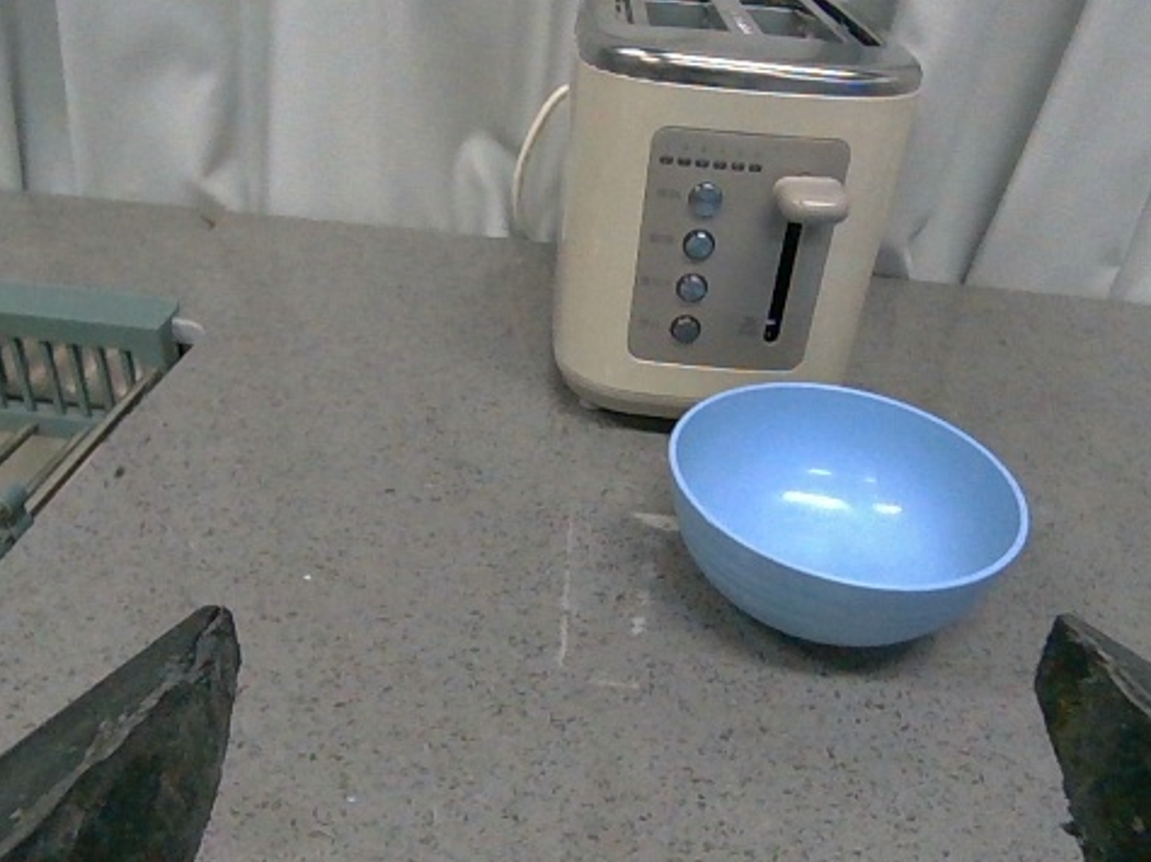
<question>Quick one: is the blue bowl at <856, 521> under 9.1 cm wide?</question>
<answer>no</answer>
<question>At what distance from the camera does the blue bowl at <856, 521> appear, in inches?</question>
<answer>Roughly 16.8 in.</answer>
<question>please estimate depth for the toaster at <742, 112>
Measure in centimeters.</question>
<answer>Maybe 40.2 cm.</answer>
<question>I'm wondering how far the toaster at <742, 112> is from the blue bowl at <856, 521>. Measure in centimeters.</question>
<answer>Roughly 18.2 cm.</answer>
